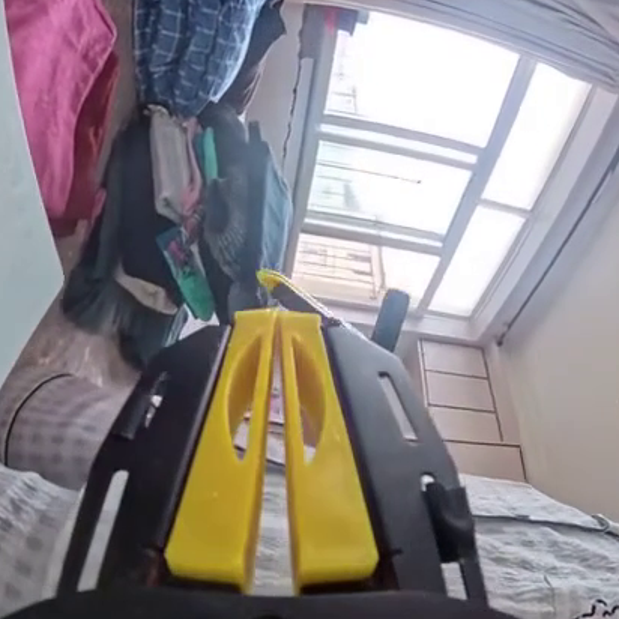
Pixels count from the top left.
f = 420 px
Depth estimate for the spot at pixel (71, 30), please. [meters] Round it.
0.44
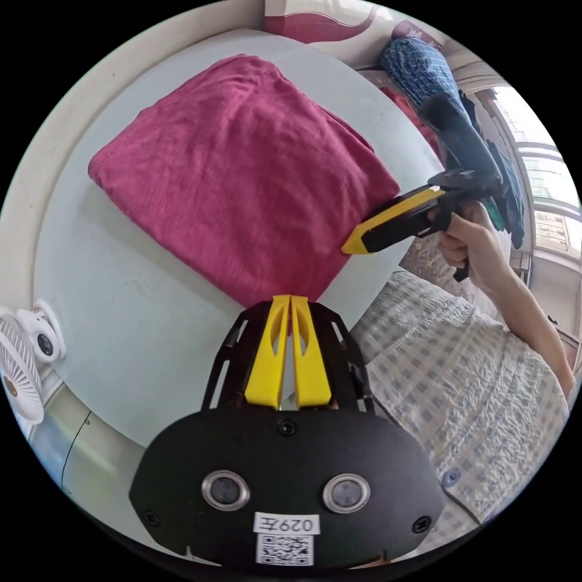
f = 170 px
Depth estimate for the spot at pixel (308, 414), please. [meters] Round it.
0.05
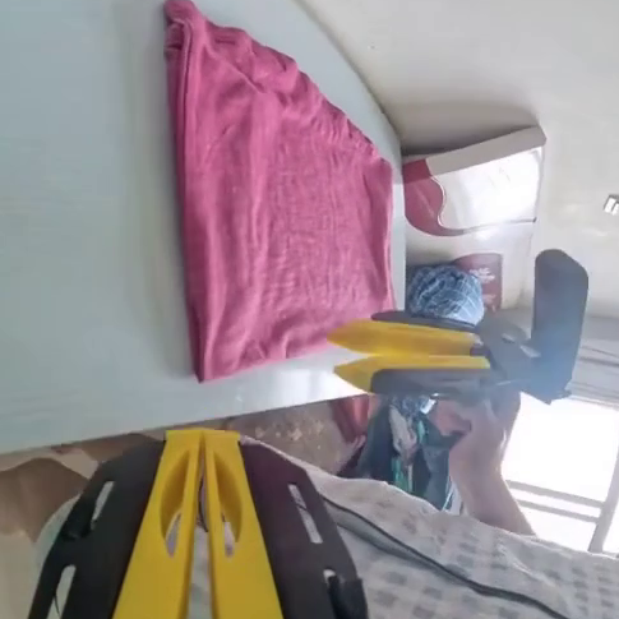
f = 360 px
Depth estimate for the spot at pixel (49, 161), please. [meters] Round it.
0.19
